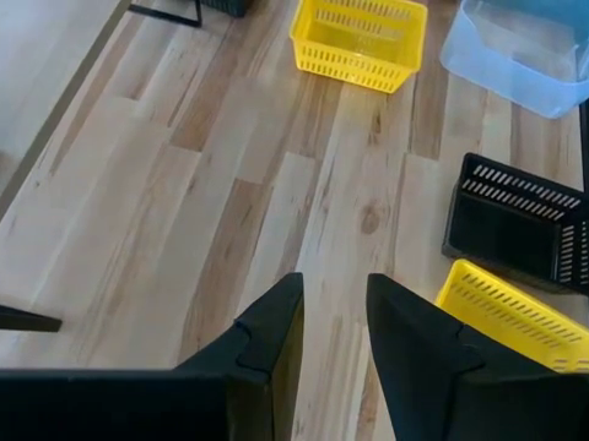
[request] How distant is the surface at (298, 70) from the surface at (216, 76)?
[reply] 10.2 centimetres
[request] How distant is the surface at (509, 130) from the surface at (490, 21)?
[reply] 18.9 centimetres
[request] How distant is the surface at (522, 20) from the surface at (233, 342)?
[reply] 67.9 centimetres
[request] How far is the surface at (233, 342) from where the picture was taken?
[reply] 6.7 centimetres
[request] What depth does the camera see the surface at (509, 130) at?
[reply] 49.6 centimetres
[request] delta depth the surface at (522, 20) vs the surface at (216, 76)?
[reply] 7.7 centimetres
